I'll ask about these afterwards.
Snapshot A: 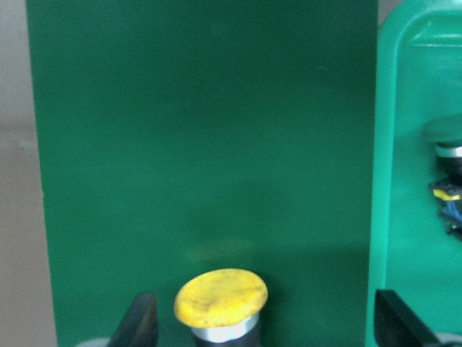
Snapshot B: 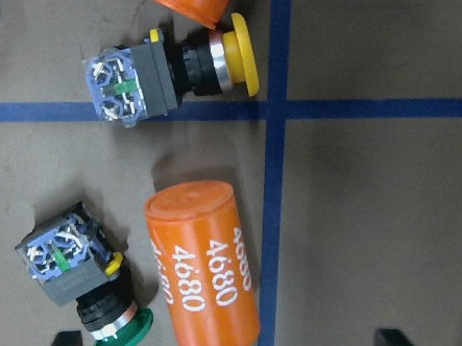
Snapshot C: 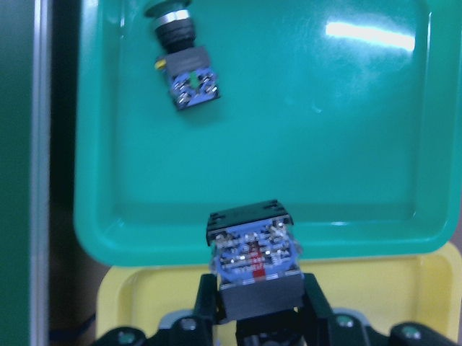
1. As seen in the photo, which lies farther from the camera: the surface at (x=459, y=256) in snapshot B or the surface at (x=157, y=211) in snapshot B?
The surface at (x=459, y=256) in snapshot B
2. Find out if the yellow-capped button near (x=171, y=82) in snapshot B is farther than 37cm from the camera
No
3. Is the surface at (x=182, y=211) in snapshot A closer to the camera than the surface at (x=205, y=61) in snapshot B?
Yes
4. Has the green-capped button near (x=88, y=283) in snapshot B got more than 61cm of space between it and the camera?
No
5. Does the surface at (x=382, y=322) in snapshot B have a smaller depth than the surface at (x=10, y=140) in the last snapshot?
No
